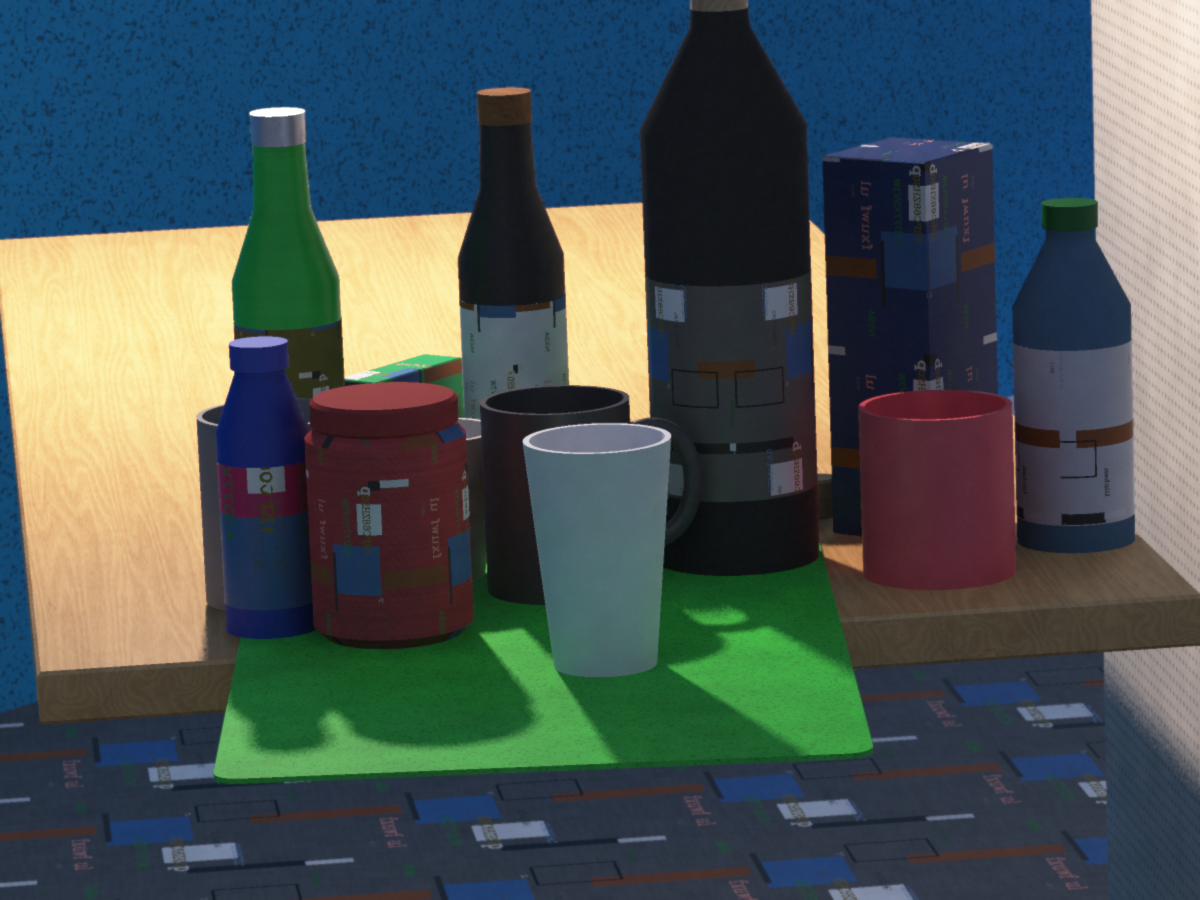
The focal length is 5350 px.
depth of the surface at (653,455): 2.60 m
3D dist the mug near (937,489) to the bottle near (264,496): 0.35 m
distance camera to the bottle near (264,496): 2.70 m
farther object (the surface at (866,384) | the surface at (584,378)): the surface at (584,378)
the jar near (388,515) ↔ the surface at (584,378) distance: 0.72 m
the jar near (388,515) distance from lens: 2.67 m
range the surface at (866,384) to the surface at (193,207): 3.49 m
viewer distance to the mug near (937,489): 2.77 m
